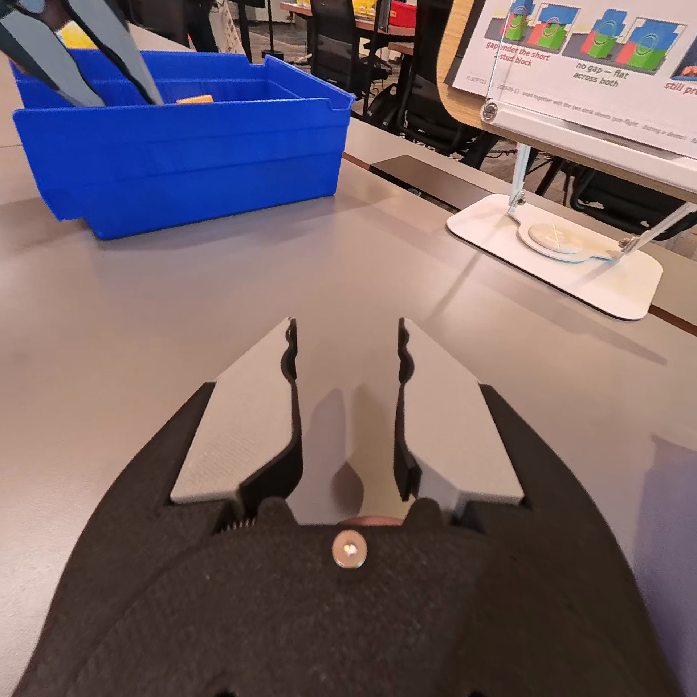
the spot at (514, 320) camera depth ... 267 millimetres.
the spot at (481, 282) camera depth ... 299 millimetres.
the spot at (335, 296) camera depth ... 262 millimetres.
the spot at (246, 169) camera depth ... 297 millimetres.
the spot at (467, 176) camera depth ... 479 millimetres.
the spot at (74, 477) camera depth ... 153 millimetres.
